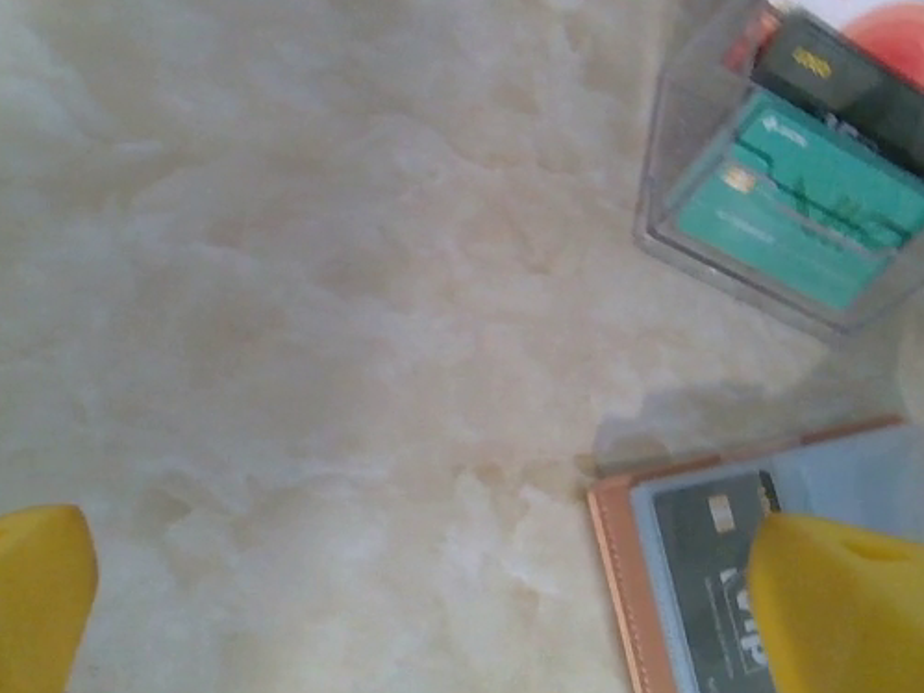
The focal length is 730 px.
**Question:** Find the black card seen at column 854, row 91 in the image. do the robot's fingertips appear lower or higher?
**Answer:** In the image, the robot's fingertips appear lower than the black card seen at column 854, row 91.

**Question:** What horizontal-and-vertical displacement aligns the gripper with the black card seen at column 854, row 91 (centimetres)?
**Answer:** 16.5 centimeters to the right and 1.7 centimeters up in the gripper's frame.

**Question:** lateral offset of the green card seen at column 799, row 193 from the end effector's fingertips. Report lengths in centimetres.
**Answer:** Estimate: 14.2 centimeters to the right.

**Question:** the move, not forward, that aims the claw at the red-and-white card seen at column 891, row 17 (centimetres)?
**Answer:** The move is 17.8 centimeters to the right and 4.2 centimeters up.

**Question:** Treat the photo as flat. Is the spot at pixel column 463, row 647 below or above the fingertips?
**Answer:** The spot at pixel column 463, row 647 appears below the fingertips in the photo.

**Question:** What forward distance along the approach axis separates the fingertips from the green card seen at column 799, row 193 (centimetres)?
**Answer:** Something like 19.1 centimeters.

